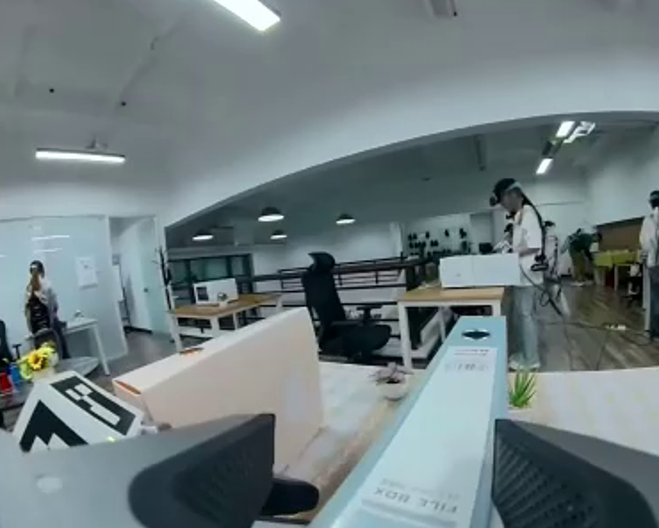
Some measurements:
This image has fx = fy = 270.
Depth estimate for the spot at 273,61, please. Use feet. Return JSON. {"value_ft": 9}
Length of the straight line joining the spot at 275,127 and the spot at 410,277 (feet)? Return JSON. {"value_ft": 8}
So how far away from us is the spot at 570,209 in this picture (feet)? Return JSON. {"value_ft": 15}
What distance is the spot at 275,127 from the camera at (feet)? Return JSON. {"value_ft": 10}
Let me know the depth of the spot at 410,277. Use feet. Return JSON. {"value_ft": 8}
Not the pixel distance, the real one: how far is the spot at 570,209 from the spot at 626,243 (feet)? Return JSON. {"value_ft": 5}
